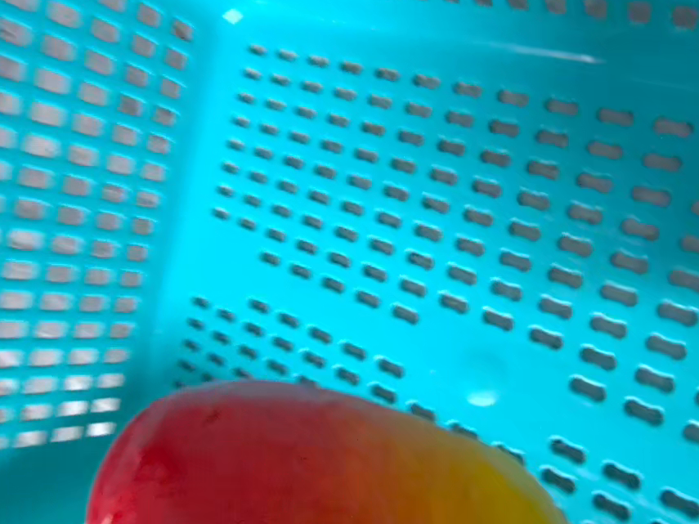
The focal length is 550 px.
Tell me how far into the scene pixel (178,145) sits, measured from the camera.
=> 22.9 cm.
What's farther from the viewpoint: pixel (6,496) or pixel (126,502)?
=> Pixel (6,496).
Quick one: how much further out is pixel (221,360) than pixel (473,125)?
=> 5.6 cm.
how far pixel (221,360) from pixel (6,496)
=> 9.1 cm.
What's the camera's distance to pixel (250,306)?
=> 22.1 cm.
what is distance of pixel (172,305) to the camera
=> 24.0 cm.
